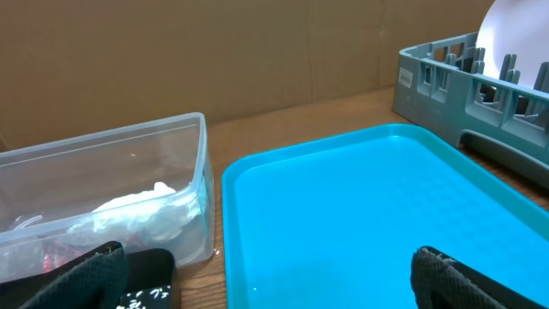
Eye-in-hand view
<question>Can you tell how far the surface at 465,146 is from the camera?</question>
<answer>Close to 0.408 metres.</answer>
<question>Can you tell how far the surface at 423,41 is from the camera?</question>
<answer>Close to 0.598 metres.</answer>
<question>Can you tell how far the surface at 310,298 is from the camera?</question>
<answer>Close to 0.257 metres.</answer>
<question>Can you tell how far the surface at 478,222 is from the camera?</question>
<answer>Close to 0.297 metres.</answer>
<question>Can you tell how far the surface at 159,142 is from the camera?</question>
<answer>Close to 0.408 metres.</answer>
